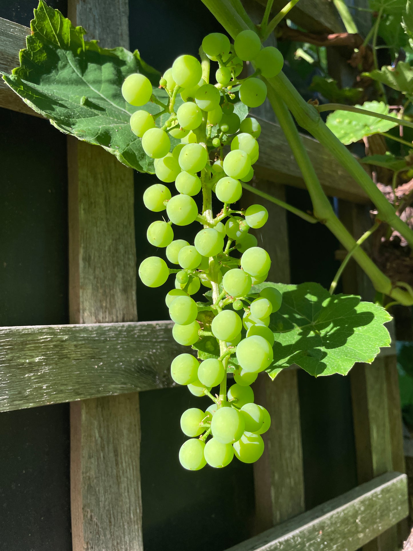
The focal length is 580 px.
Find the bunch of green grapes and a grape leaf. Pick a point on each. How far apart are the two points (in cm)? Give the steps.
Bunch of green grapes: at (215, 238), depth ≈ 25.9 cm
Grape leaf: at (324, 330), depth ≈ 34.8 cm
Gap across the image ≈ 8.3 cm
Depth gap = 34.8 - 25.9 = 8.9 cm
Straight-line distance = √(gap across the image² + depth gap²) = √(8.3² + 8.9²) = 12.2 cm
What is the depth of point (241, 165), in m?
0.268
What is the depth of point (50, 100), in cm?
32.0
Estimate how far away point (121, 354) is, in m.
0.383
